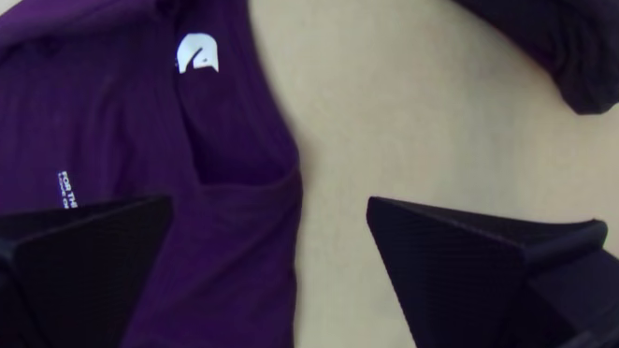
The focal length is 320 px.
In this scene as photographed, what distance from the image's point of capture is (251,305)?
240 millimetres

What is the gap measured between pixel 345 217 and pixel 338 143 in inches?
2.09

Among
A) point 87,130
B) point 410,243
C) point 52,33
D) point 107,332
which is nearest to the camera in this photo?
point 107,332

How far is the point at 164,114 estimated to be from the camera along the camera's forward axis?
0.725 ft

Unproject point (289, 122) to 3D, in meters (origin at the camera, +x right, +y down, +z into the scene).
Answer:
(-0.014, -0.036, 0.221)

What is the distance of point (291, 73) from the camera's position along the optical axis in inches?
8.47

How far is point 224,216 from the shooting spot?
0.707ft

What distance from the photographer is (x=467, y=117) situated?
0.21 meters

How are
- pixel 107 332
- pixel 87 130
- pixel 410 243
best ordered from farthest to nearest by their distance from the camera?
pixel 87 130
pixel 410 243
pixel 107 332

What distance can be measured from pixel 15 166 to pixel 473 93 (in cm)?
43.7

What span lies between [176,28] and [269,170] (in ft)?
0.42

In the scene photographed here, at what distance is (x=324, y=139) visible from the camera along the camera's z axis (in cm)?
22.1

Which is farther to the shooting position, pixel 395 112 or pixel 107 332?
pixel 395 112

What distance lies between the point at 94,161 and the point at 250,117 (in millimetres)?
145

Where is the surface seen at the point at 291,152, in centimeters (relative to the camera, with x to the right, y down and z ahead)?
(-1.2, -1.4, 21.8)

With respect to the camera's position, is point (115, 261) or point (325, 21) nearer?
point (115, 261)

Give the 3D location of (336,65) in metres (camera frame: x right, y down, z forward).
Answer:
(0.019, -0.074, 0.213)

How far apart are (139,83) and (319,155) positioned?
0.490 feet

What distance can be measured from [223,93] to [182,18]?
6.9cm

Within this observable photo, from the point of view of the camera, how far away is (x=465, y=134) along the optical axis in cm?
21.7

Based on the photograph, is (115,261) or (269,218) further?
(269,218)

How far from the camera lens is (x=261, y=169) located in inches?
8.79

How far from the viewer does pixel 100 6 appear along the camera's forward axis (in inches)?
6.44
